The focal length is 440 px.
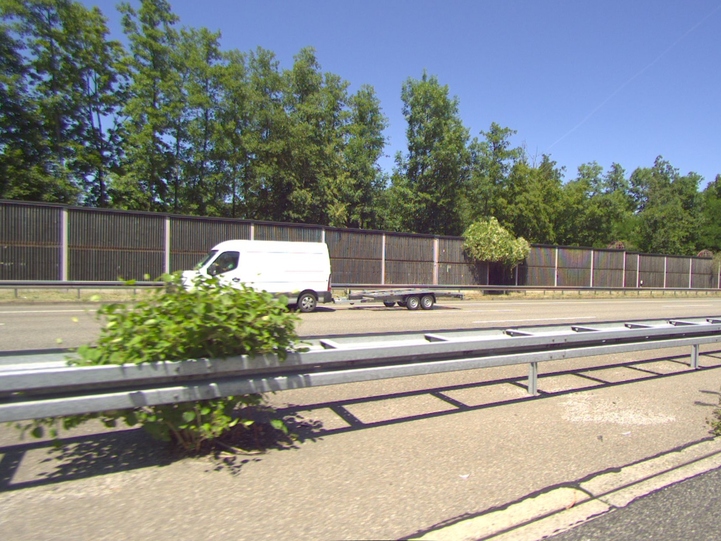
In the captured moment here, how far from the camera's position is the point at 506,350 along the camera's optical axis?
4.79m

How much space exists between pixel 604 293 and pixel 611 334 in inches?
1267

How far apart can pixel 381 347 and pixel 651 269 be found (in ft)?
155

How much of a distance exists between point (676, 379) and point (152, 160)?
76.7 feet

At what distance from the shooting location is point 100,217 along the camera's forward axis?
67.6 ft

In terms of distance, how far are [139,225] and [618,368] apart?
20.7 metres

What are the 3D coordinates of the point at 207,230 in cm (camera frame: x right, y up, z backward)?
(-763, 193, -2268)

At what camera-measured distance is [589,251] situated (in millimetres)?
36250

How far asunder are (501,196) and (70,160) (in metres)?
27.6

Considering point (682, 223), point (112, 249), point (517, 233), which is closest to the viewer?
point (112, 249)

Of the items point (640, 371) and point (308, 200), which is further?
point (308, 200)

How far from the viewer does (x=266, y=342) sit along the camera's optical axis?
3.52m

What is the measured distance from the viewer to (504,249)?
1158 inches

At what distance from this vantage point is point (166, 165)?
23353 mm

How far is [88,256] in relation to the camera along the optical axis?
2047cm

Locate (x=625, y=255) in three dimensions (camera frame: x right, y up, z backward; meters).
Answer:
(24.90, 1.35, -40.25)

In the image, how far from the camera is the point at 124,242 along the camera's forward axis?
21.1m

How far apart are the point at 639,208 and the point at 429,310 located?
46.0m

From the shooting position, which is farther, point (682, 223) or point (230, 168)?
point (682, 223)

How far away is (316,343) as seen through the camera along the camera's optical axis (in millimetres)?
4352

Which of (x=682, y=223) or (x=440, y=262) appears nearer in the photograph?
(x=440, y=262)

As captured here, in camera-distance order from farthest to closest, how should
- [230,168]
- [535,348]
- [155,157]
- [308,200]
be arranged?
1. [230,168]
2. [308,200]
3. [155,157]
4. [535,348]

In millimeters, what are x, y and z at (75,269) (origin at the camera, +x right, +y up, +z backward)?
(-12469, 30, -20284)
